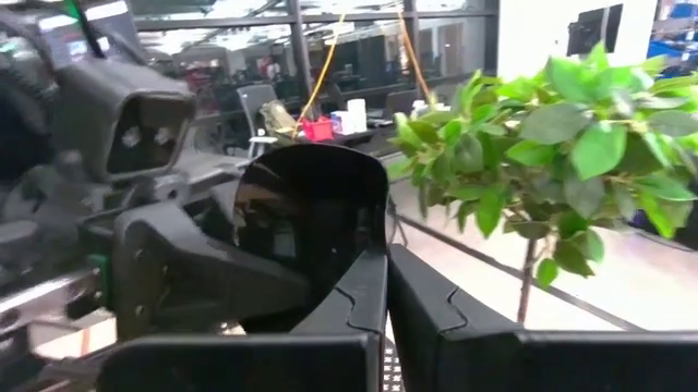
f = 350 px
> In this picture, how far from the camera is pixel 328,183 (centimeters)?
~13.6 cm
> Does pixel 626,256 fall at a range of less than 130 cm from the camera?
no
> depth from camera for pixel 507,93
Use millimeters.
~287 mm
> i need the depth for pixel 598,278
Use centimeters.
~198.6 cm
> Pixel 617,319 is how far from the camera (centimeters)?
~168.3 cm
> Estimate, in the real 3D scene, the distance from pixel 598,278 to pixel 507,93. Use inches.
~85.7 in
